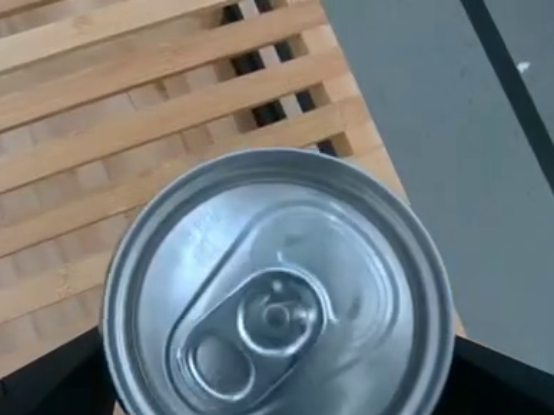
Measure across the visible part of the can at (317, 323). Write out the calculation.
Real size ≈ 6.3 cm
Edge pixels: (102, 323), (451, 323)
Size in pixels = 451 - 102 = 349 px
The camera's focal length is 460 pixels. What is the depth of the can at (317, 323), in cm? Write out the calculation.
Depth = focal length · real size / size in pixels = 460 · 6.3 / 349 = 8.3 cm
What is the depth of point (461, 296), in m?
1.285
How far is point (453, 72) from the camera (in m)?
1.381
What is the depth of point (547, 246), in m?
1.338
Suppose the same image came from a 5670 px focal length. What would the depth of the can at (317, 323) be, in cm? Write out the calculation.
Depth = focal length · real size / size in pixels = 5670 · 6.3 / 349 = 102.4 cm
